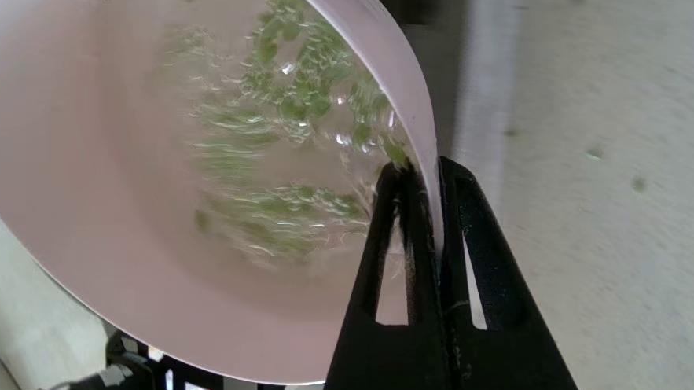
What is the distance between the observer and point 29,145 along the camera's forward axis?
19.3 centimetres

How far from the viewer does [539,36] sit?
29.3cm

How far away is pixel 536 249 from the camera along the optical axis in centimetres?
34.6

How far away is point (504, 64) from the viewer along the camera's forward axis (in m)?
0.309

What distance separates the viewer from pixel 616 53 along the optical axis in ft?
0.912

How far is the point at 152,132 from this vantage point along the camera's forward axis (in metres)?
0.212

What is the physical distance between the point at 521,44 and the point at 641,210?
0.418ft

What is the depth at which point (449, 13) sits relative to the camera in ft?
1.021

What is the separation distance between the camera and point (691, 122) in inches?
10.67

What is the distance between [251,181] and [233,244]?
0.097 feet

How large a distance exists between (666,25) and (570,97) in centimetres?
6.3

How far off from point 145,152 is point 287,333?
9.4 cm

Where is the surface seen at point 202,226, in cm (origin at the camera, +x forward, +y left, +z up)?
(22.1, 6.1, -1.3)

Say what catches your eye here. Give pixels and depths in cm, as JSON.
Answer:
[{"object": "pink bowl", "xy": [71, 186], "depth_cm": 20.5}]

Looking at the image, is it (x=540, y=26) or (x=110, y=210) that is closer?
(x=110, y=210)

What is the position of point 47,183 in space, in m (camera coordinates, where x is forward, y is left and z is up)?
(0.199, 0.113, 0.004)

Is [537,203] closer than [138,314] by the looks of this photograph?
No

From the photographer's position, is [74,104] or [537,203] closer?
[74,104]
